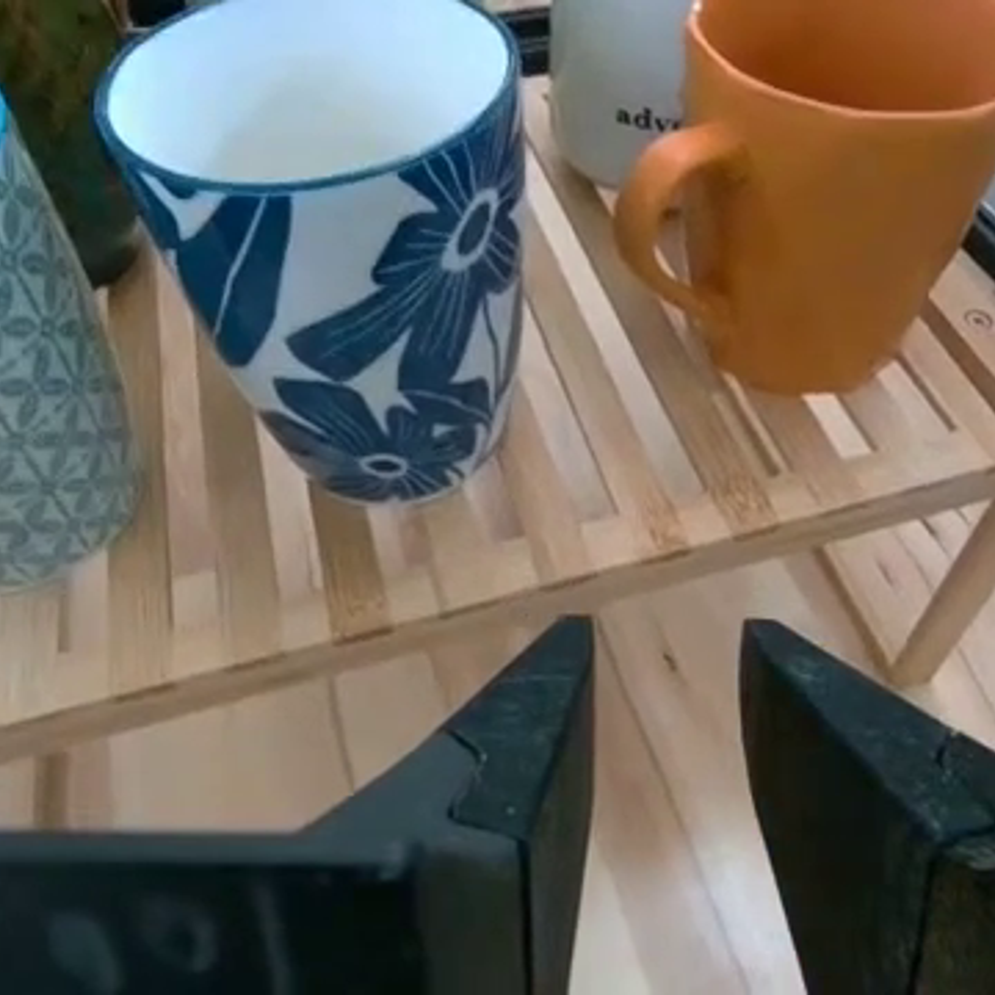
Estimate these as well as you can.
Centering the tool tip on the blue-flowered mug at column 357, row 233 calls for a sideways translation of 5.2 centimeters left.
Along the gripper's pointing direction, the blue-flowered mug at column 357, row 233 lies ahead of the fingertips by 8.1 centimeters.
Compared with the fingertips, the orange mug at column 866, row 167 sits off to the side by 5.7 centimeters right.
